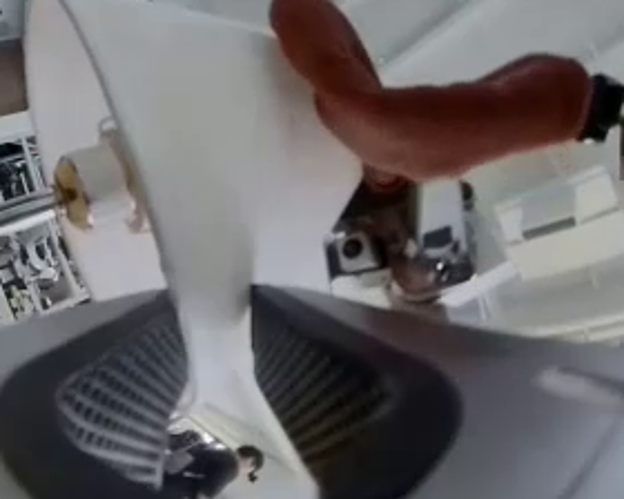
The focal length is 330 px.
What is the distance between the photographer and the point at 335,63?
86 mm

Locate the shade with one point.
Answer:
(148,141)

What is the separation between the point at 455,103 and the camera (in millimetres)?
85

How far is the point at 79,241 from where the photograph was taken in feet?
0.54

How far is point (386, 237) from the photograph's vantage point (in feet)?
0.69

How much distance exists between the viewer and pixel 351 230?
0.699ft

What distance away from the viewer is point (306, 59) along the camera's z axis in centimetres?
8.5

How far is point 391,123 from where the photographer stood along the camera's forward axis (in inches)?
3.44
